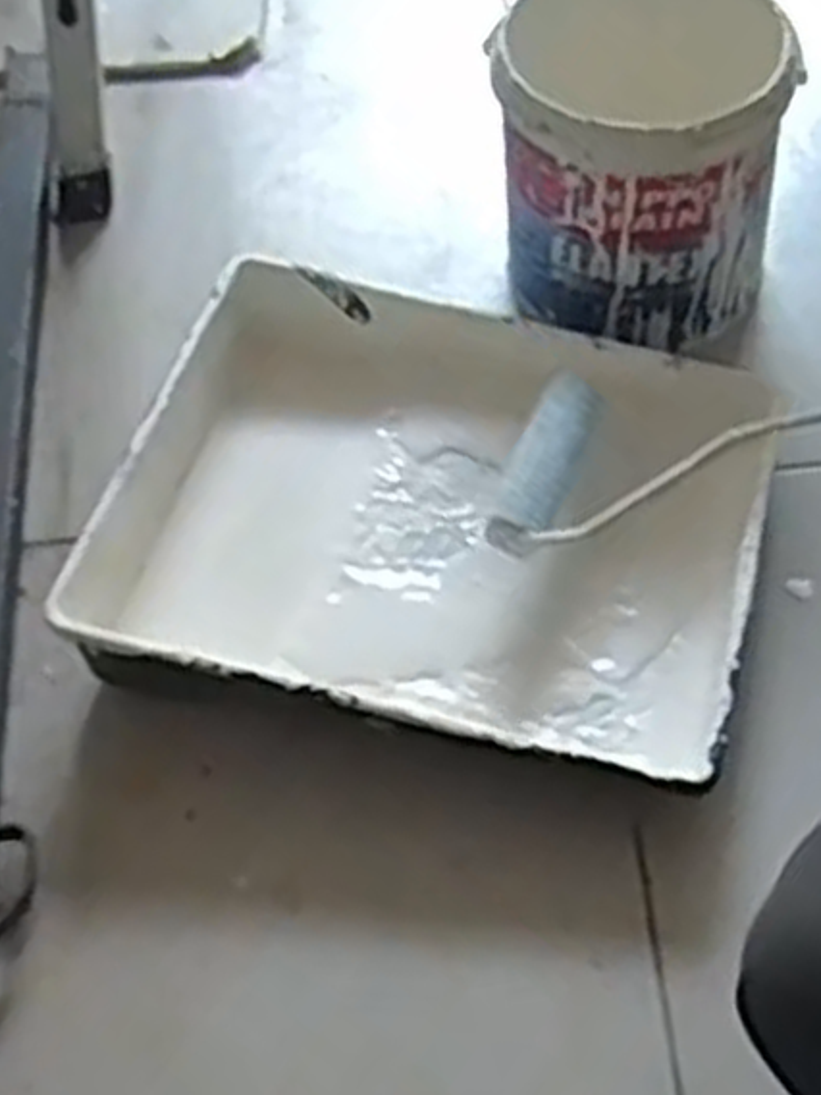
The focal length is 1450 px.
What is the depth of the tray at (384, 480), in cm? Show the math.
Endpoints: (119, 461), (757, 588)
Real span ≈ 37.9 cm
Span in the image = √((757 - 119)² + (588 - 461)²) = 651 px
Distance from the camera = focal length × real span / span in the image = 1450 × 37.9 / 651 = 84.4 cm
